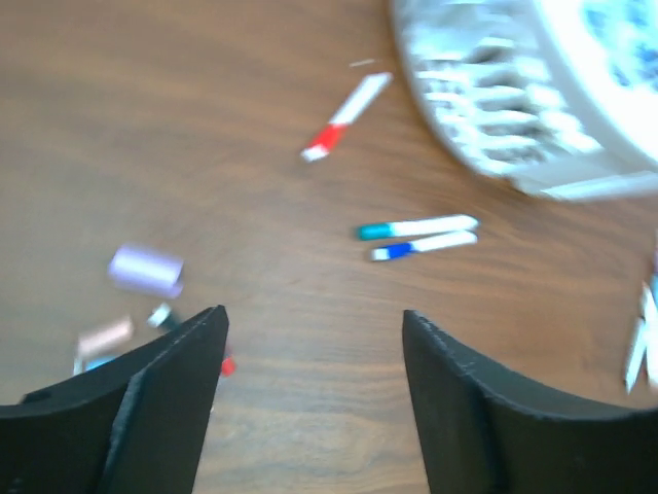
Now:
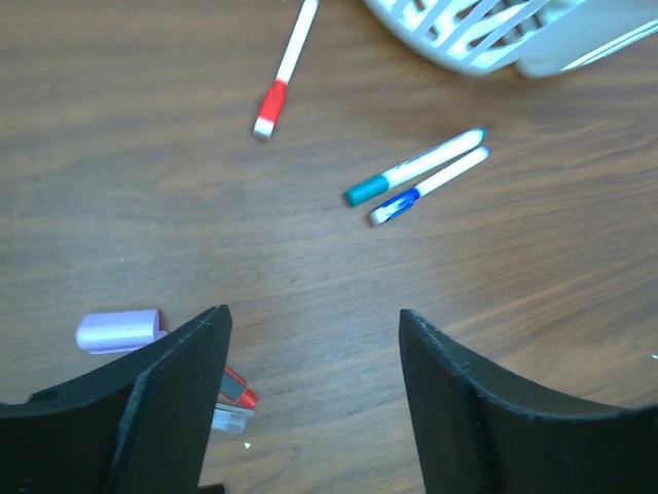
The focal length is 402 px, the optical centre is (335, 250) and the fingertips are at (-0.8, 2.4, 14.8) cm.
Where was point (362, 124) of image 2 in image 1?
[385, 179]
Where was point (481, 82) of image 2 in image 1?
[482, 181]
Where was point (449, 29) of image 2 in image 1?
[469, 134]
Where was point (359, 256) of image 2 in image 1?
[352, 282]
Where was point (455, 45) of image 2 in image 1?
[469, 147]
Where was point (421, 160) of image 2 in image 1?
[422, 223]
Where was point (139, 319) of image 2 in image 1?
[165, 267]
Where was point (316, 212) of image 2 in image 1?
[329, 234]
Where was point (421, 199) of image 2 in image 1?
[413, 254]
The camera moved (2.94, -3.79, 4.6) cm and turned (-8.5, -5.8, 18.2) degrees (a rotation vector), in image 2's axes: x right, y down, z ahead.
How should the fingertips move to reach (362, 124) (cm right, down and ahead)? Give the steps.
Match in image 1: (385, 179)
Lens distortion: small
Without the rotation = (385, 179) rotated by (8.5, 5.8, -18.2) degrees = (393, 95)
Parallax in x = 393 − 362 = 31 px
Pixels from centre = 393 − 335 = 58 px
Depth = (focal length × move right − pixels from centre × move ahead) / parallax = (402 × 2.94 − 58 × 4.6) / 31 = (1181.88 − 266.8) / 31 = 915.08 / 31 = 29.5 cm
Right of the camera = (x − centre x) × depth / focal length = (362 − 335) × 29.5 / 402 = 2.0 cm
Down from the camera = (y − centre y) × depth / focal length = (124 − 250) × 29.5 / 402 = -9.2 cm
Offset = (right, down, depth) − fingertips = (2.0, -9.2, 29.5) − (-0.8, 2.4, 14.8) = (2.8, -11.6, 14.7) cm
Between the fingers? no
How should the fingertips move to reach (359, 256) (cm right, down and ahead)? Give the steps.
Match in image 1: (352, 282)
Lens distortion: small
Without the rotation = (352, 282) rotated by (8.5, 5.8, -18.2) degrees = (392, 210)
Parallax in y = 210 − 256 = -46 px
Pixels from centre = 210 − 250 = -40 px
Depth = (focal length × move down − pixels from centre × move ahead) / parallax = (402 × (-3.79) − (-40) × 4.6) / (-46) = (-1523.58 − (-184)) / (-46) = -1339.58 / (-46) = 29.1 cm
Right of the camera = (x − centre x) × depth / focal length = (359 − 335) × 29.1 / 402 = 1.7 cm
Down from the camera = (y − centre y) × depth / focal length = (256 − 250) × 29.1 / 402 = 0.4 cm
Offset = (right, down, depth) − fingertips = (1.7, 0.4, 29.1) − (-0.8, 2.4, 14.8) = (2.5, -2.0, 14.3) cm
Between the fingers? no
